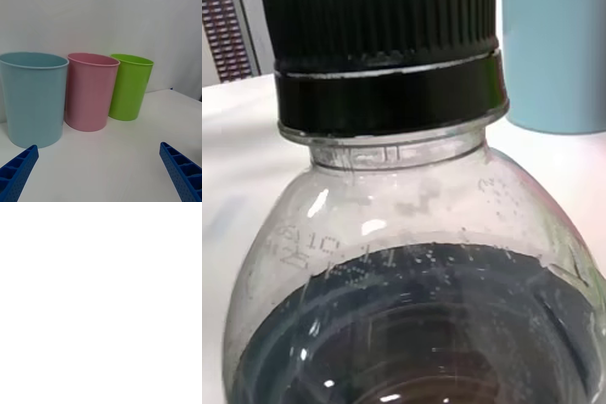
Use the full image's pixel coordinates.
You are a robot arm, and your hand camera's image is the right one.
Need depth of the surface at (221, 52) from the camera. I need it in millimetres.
3220 millimetres
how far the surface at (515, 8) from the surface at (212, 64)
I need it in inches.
44.8 inches
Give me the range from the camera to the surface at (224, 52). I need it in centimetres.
322.1 centimetres
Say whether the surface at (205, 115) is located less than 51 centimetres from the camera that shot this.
no
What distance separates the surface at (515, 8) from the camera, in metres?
0.492 metres
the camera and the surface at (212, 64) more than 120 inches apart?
no
